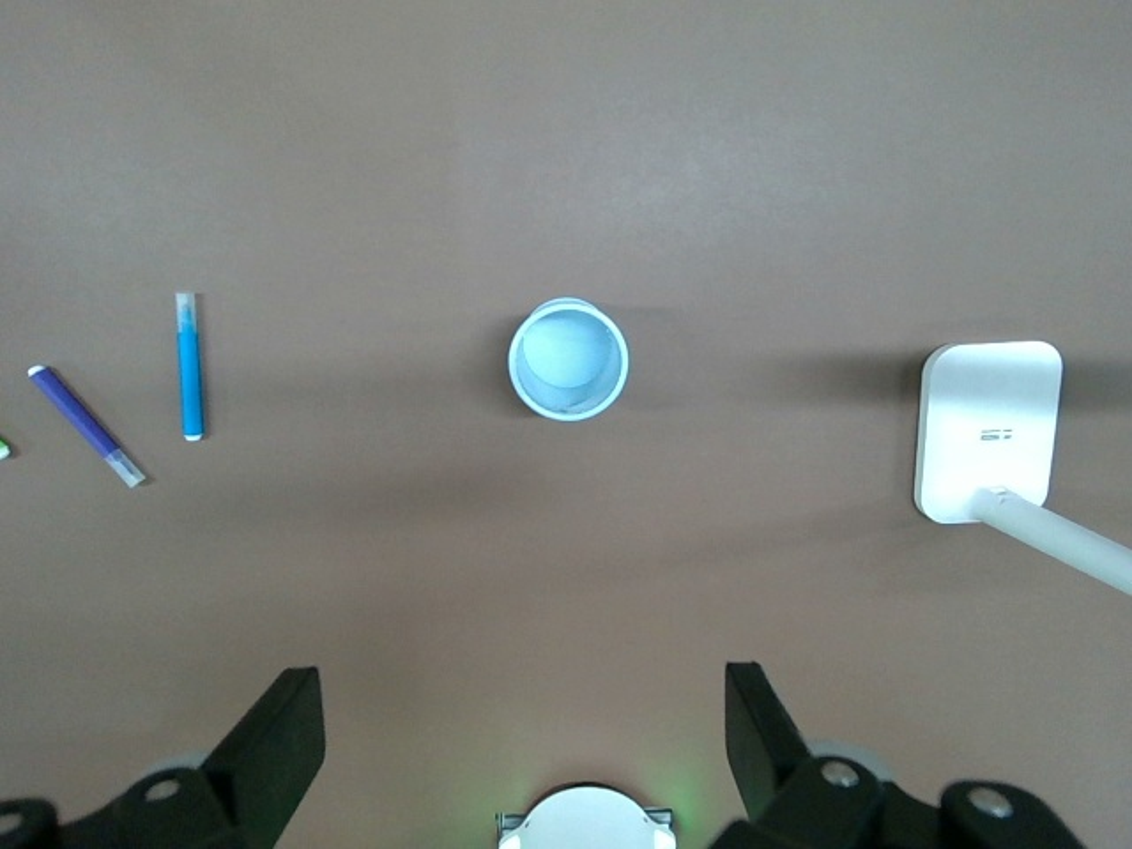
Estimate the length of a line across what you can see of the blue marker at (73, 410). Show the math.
Real span ≈ 13.1 cm
Edge pixels: (35, 367), (139, 482)
Span in pixels = √((139 - 35)² + (482 - 367)²) = 155 px
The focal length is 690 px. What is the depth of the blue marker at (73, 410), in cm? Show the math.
Depth = focal length · real span / span in pixels = 690 · 13.1 / 155 = 58.3 cm
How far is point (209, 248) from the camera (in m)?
0.586
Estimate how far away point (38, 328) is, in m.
0.600
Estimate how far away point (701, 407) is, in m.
0.623
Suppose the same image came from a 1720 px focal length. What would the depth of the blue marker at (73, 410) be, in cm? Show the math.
Depth = focal length · real span / span in pixels = 1720 · 13.1 / 155 = 145.4 cm
